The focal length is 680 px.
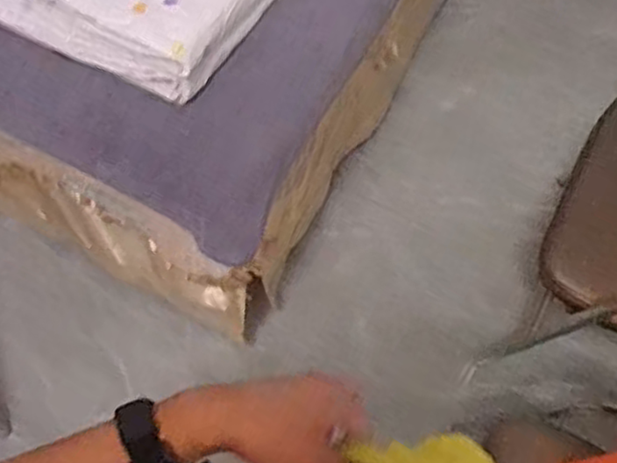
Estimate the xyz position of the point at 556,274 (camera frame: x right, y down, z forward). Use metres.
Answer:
(0.410, 0.064, 1.143)

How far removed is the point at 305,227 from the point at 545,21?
1.112m

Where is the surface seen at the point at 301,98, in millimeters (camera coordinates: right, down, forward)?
(-10, -199, 991)

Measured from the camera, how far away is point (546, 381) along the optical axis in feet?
4.836

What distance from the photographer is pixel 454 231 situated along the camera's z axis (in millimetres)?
1707

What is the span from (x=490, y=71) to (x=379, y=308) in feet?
2.622

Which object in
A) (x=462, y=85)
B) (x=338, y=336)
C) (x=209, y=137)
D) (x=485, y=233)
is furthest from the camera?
(x=462, y=85)

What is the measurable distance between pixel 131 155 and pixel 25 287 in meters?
0.909

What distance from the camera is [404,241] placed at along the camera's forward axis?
1684 millimetres

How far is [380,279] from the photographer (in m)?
1.640

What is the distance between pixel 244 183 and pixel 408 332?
77.5 centimetres

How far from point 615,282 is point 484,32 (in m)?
1.203

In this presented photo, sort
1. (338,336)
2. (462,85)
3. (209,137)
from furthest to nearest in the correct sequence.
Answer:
(462,85) > (338,336) > (209,137)

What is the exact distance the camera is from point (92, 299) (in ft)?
5.688

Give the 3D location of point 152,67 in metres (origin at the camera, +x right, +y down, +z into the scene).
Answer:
(-0.217, -0.231, 0.929)

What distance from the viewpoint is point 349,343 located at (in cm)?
155.7

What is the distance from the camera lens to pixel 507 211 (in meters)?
1.742

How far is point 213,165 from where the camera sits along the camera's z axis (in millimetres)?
962

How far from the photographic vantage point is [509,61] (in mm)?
1970

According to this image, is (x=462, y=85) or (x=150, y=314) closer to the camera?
(x=150, y=314)

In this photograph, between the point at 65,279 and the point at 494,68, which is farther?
the point at 494,68

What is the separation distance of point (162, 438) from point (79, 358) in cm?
141.3
